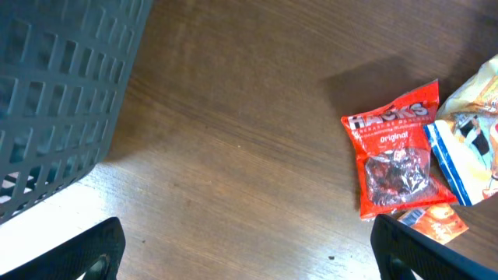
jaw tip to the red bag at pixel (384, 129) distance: 265 mm
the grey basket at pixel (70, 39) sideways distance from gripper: Left 141 mm
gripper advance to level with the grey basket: 141 mm
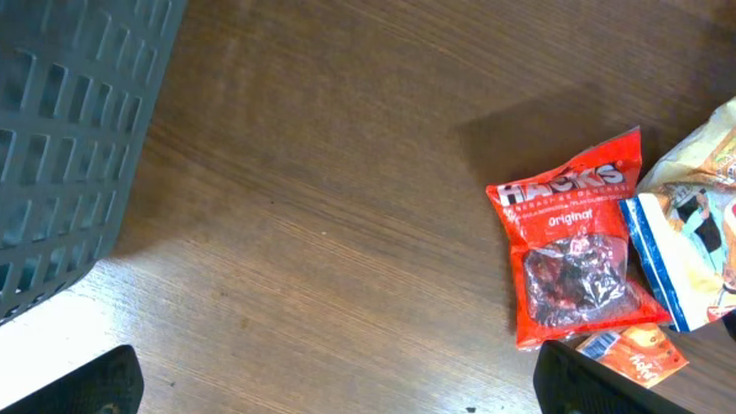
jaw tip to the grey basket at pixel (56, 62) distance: 207 mm
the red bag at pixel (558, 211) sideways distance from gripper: Right 163 mm
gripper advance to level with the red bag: 203 mm
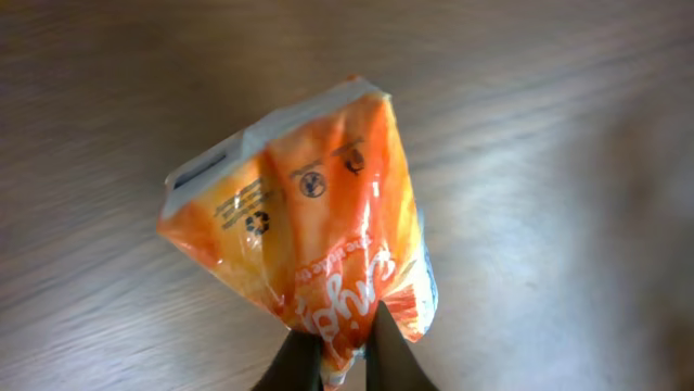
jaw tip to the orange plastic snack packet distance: 37 mm
